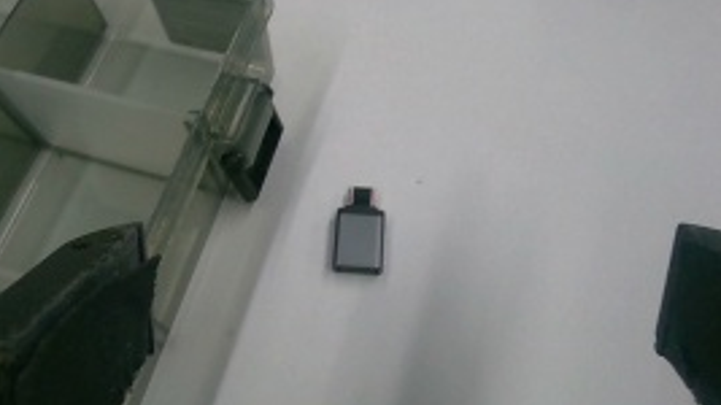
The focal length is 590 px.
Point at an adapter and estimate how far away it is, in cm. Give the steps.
Position in the image: (360, 238)
Endpoints: (332, 228), (381, 231)
Span in pixels = √((381 - 332)² + (231 - 228)²) = 49 px
True span ≈ 1.4 cm
Depth = focal length · true span / span in pixels = 590 · 1.4 / 49 = 16.9 cm
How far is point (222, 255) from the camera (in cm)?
17.7
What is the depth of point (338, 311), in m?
0.171
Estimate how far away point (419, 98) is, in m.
0.199
